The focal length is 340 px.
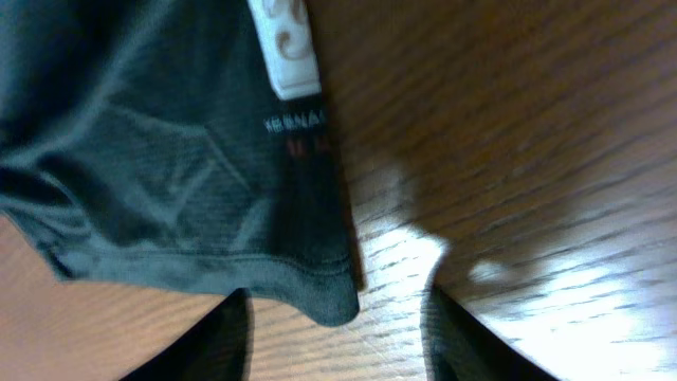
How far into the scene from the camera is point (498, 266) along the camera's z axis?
8.5 cm

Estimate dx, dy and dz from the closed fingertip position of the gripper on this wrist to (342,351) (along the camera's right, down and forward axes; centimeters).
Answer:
(0.3, 2.2, 2.4)

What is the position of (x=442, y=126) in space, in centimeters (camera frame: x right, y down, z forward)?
(2.4, -1.4, 7.7)

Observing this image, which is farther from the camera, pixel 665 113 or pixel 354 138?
pixel 354 138

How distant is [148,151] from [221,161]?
30 mm

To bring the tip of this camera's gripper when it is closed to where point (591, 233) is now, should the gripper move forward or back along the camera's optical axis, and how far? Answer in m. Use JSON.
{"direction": "back", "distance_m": 0.021}

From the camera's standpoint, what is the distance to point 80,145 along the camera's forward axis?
0.408ft

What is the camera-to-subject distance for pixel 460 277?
9.0 centimetres

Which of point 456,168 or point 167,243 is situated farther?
point 167,243

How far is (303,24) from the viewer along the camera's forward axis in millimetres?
78

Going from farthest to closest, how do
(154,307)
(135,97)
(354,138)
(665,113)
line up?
(154,307) → (135,97) → (354,138) → (665,113)

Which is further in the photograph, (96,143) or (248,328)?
(96,143)

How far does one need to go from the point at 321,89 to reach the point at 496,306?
0.07 m

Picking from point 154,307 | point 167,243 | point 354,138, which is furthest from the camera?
point 154,307

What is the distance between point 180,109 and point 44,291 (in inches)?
6.58

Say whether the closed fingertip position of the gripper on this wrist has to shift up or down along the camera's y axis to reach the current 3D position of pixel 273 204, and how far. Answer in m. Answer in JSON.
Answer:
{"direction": "up", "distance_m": 0.030}

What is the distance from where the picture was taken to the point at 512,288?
0.09 meters

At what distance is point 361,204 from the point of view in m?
0.09

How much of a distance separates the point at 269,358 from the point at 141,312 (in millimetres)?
70

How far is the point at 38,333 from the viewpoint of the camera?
219mm

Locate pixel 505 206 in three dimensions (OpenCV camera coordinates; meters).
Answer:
(0.039, 0.004, 0.079)

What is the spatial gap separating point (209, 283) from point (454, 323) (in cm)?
9.3

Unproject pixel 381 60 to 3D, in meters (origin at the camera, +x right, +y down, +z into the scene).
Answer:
(0.010, -0.029, 0.076)

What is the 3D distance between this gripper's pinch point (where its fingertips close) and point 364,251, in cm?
1.9

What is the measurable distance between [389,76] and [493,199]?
37 millimetres

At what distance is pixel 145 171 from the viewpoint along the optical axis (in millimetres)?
119

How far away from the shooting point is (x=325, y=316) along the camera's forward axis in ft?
0.35
